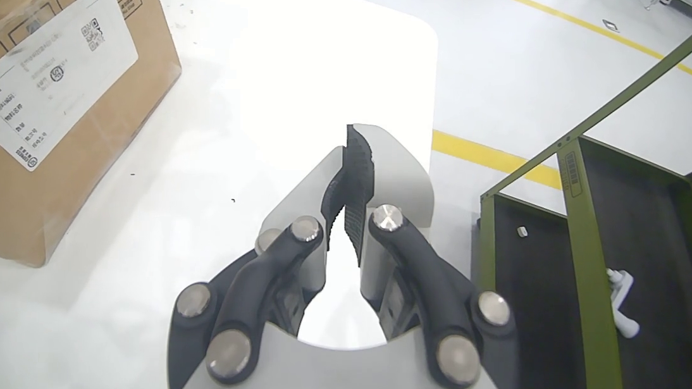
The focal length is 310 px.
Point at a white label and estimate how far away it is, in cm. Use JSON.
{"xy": [40, 89], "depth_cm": 19.1}
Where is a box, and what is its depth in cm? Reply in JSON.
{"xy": [67, 59], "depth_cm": 20.6}
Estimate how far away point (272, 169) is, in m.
0.319
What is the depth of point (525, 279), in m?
0.826
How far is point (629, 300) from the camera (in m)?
0.519
